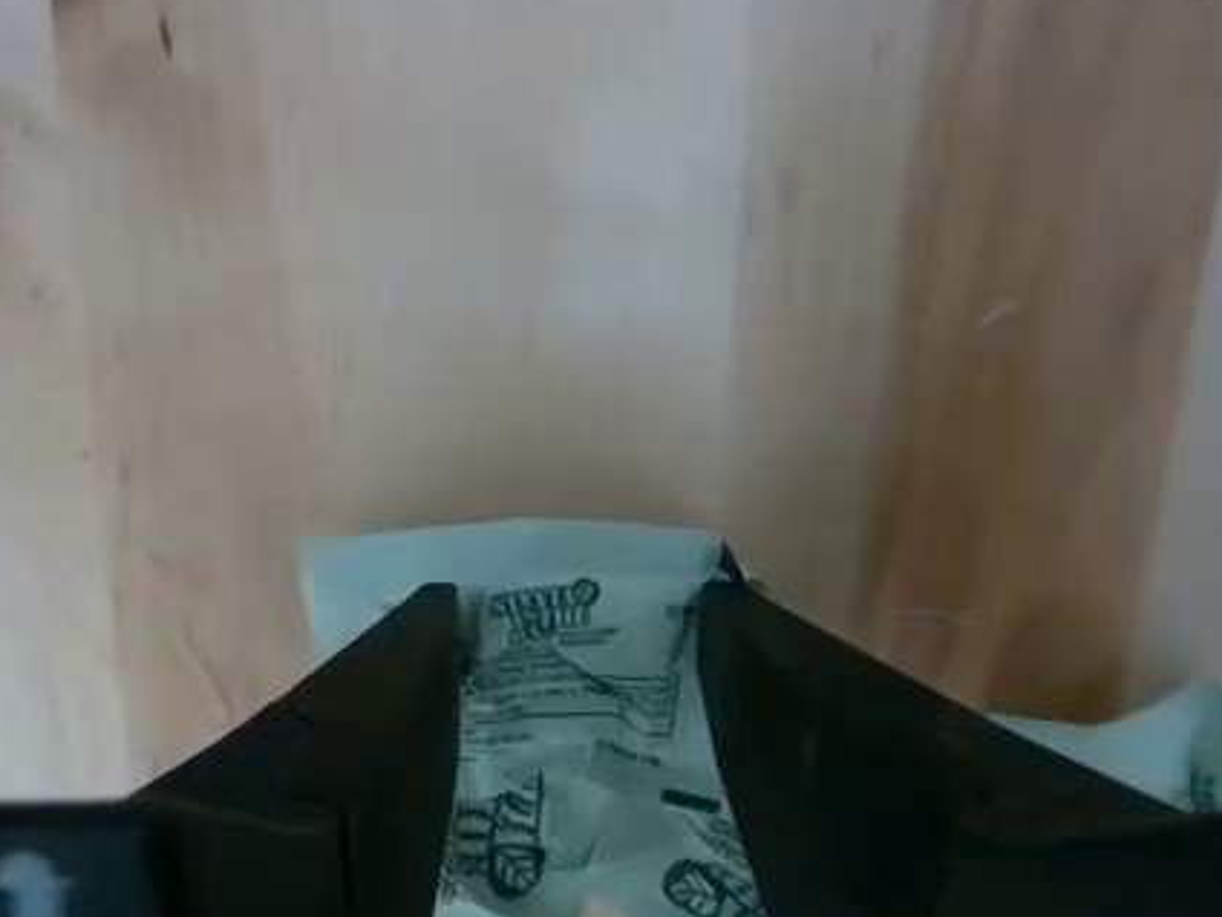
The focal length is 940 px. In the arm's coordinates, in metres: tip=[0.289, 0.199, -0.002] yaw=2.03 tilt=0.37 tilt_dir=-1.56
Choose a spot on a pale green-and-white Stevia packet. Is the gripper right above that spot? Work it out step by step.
Pale green-and-white Stevia packet: pixel (592, 811)
Going straight down, the gripper lands at: (591, 627)
Error right in the image ≈ 0.000 m
Error up in the image ≈ -0.025 m
Image right, in the arm's axes = (cos(yaw), sin(yaw)) = (cos(2.03), sin(2.03)) = (-0.443, 0.896)
Image up, in the arm's axes = (-sin(yaw), cos(yaw)) = (-0.896, -0.443)
Move = error right × image right + error up × image up = 0.000 × (-0.443, 0.896) + (-0.025) × (-0.896, -0.443) = (0.022, 0.011) m
New position = tip + move = (0.289, 0.199) + (0.022, 0.011) = (0.311, 0.210) m
Distance to move = √(0.022² + 0.011²) = 0.025 m
Lined up (within 0.02 m)? 0.025 ≥ 0.02, so no
